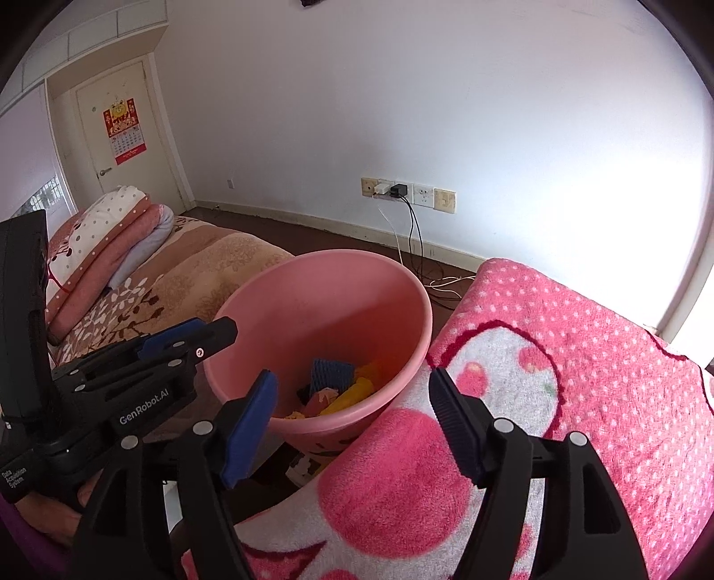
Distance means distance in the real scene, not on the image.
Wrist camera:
The vector from the spot at pixel <479, 196> to the spot at pixel <149, 125> has a length of 3089 millimetres.
The range from the camera to the spot at pixel <548, 384> is 184 millimetres.
Looking at the spot at pixel <479, 196> and the spot at pixel <293, 206>, the one further back is the spot at pixel <293, 206>.
Seen from the camera, the spot at pixel <224, 204> lies at a depth of 2132 millimetres.
From where the picture was taken, the spot at pixel <340, 389> is about 357 millimetres away.
Of the spot at pixel <475, 160> and the spot at pixel <149, 125>, the one with the larger depth is the spot at pixel <149, 125>.
As the crow flies, the spot at pixel <475, 160> to the spot at pixel <224, 204> is 2106 millimetres.
